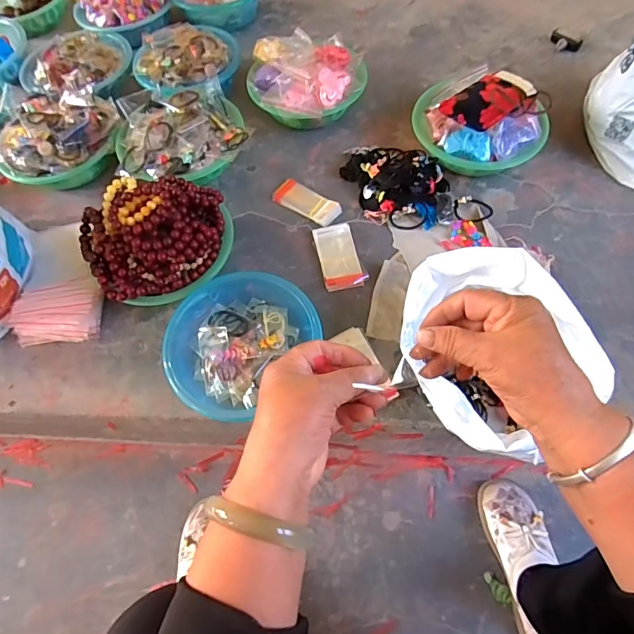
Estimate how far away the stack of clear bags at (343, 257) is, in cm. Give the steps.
Endpoints: (332, 225), (348, 288)
True size ≈ 11.4 cm
Size in pixels = sqrt((348 - 332)^2 + (288 - 225)^2) = 65 px
Focal length ≈ 440 px
Depth = focal length * true size / size in pixels = 440 * 11.4 / 65 = 77.2 cm
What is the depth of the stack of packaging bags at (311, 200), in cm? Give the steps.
Endpoints: (278, 187), (336, 218)
True size ≈ 12.3 cm
Size in pixels = sqrt((336 - 278)^2 + (218 - 187)^2) = 66 px
Depth = focal length * true size / size in pixels = 440 * 12.3 / 66 = 82.0 cm
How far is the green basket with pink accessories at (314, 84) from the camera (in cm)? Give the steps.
Endpoints: (246, 78), (368, 78)
True size ≈ 25.3 cm
Size in pixels = 368 - 246 = 122 px
Depth = focal length * true size / size in pixels = 440 * 25.3 / 122 = 91.2 cm
